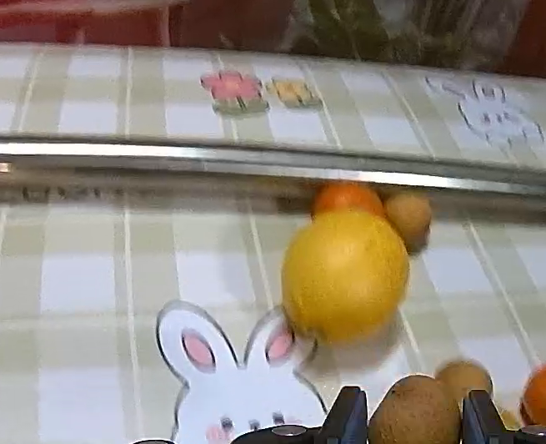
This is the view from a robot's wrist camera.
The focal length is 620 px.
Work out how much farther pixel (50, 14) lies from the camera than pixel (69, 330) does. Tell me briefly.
Pixel (50, 14) sits 30.9 cm further back.

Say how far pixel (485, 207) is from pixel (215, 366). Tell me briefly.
Approximately 19.4 cm.

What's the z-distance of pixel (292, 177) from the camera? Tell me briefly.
It's 32.8 cm away.

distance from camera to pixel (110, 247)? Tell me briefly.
I'd estimate 29.9 cm.

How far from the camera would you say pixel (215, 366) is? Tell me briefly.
The camera is 26.3 cm from pixel (215, 366).

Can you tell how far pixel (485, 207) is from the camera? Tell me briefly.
About 35.9 cm from the camera.

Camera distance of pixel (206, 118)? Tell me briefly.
38.6 cm.

